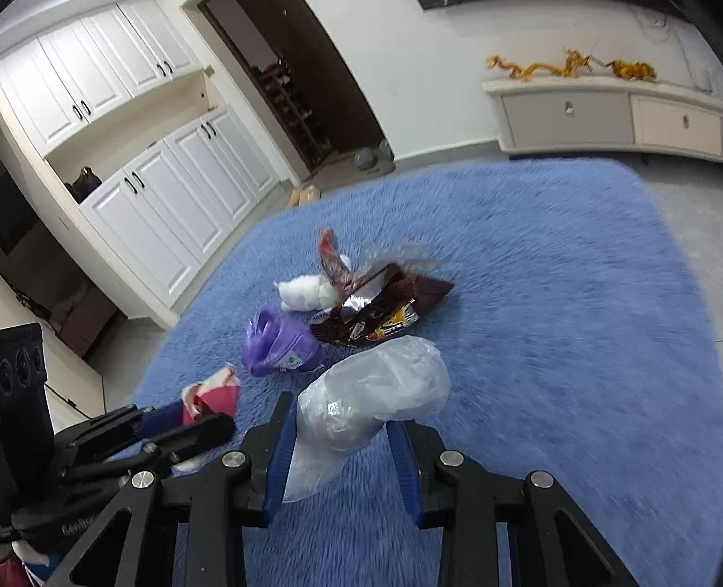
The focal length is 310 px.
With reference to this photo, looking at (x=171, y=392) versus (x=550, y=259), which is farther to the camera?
(x=171, y=392)

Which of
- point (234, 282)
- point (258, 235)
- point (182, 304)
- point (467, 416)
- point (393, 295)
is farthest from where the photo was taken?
point (182, 304)

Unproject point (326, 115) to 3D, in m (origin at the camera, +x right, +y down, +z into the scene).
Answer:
(-0.285, -1.620, 2.443)

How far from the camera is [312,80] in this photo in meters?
2.16

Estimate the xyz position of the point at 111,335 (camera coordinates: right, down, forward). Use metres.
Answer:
(-2.471, 0.353, 2.287)

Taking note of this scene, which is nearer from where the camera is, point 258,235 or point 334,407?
point 334,407

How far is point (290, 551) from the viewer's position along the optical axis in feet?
0.41

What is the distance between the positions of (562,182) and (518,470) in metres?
0.27

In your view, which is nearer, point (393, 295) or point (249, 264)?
point (393, 295)

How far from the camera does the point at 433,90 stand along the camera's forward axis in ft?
4.12

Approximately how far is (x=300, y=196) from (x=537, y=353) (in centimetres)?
193.9

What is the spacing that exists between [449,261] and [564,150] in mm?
1233

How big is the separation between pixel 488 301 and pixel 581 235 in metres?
0.10

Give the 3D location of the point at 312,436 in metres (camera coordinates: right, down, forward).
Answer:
(-0.018, 0.053, 0.106)

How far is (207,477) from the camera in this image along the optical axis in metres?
0.06

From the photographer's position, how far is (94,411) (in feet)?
3.95

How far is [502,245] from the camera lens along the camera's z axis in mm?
230

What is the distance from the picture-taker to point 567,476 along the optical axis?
101 mm

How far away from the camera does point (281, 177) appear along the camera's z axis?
241.8cm

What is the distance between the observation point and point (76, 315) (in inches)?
81.99

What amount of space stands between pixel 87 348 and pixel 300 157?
2.82 m

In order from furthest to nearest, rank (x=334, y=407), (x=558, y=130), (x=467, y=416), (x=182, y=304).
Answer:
(x=182, y=304) > (x=558, y=130) > (x=467, y=416) > (x=334, y=407)

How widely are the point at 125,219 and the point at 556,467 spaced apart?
6.238 ft
